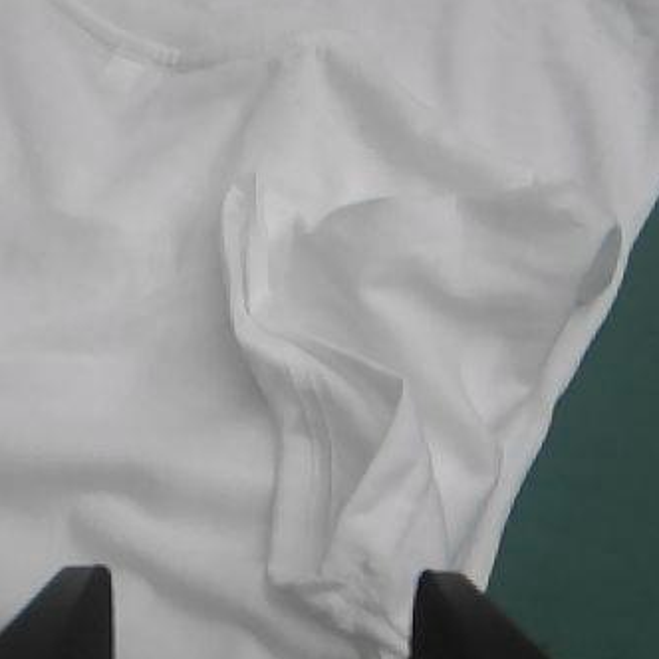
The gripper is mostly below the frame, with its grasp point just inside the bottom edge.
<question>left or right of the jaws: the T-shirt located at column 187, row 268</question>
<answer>left</answer>
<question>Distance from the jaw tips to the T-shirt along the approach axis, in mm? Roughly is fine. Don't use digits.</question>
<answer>two hundred thirty-one millimetres</answer>
